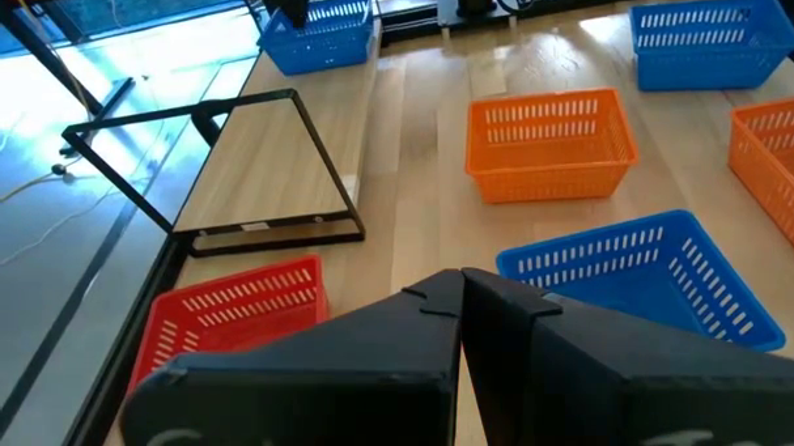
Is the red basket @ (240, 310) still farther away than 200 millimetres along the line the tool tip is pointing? yes
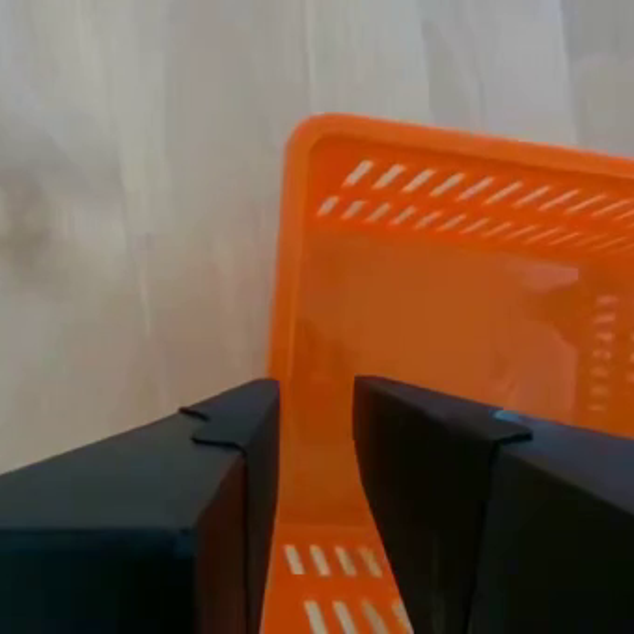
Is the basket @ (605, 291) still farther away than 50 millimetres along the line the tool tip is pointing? yes
